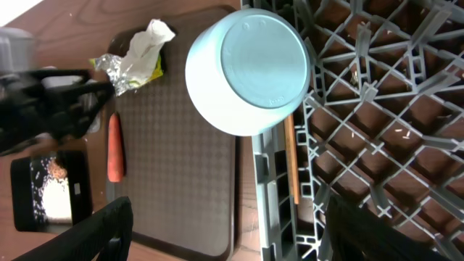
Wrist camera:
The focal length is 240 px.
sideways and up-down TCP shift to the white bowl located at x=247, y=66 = Right 1.4 cm; up 3.8 cm.
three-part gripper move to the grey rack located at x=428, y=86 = Right 18.3 cm; up 1.8 cm; forward 14.2 cm.
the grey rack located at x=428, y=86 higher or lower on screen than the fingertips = Higher.
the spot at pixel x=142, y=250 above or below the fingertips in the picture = Below.
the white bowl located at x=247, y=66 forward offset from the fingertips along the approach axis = 12.3 cm.
